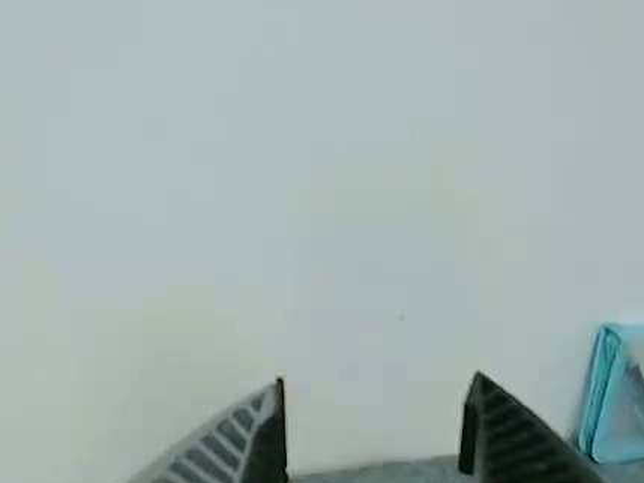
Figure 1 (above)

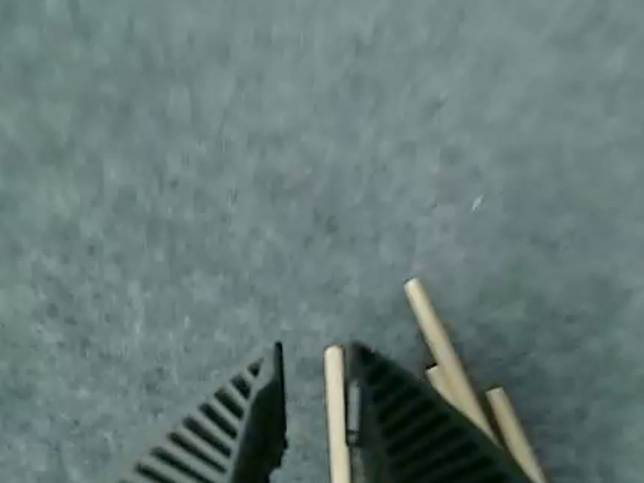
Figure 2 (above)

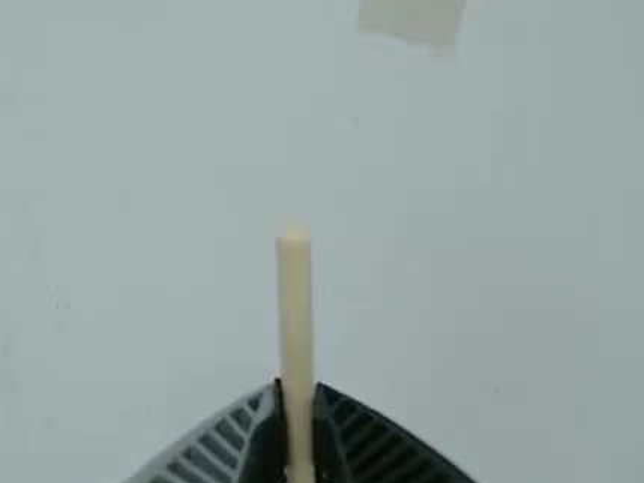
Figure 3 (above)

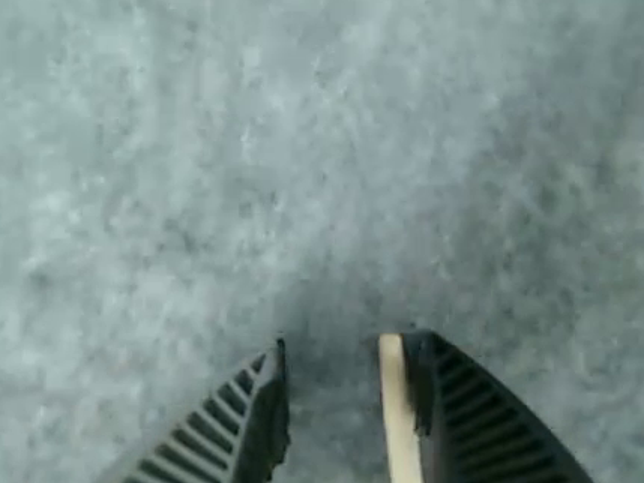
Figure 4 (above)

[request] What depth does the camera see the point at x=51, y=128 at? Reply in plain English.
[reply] Somewhere near 4 inches.
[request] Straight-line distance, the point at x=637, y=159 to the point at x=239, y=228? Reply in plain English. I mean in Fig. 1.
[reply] Somewhere around 10 inches.
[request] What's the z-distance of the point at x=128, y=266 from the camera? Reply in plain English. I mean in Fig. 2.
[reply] 9 inches, roughly.
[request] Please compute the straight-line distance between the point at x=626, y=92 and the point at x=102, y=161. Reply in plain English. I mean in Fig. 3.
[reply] I'd say 11 inches.
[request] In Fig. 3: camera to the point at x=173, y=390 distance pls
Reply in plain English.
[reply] 14 inches, roughly.
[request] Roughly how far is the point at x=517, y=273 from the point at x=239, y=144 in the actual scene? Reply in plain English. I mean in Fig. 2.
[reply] 4 inches or so.
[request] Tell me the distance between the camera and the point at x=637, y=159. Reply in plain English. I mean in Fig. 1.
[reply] Maybe 17 inches.
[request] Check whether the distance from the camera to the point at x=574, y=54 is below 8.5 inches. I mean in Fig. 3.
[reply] No.
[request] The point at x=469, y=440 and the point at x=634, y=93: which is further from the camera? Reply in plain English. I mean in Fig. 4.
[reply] The point at x=634, y=93, it's more distant.
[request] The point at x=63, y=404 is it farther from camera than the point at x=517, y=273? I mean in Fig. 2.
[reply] No.
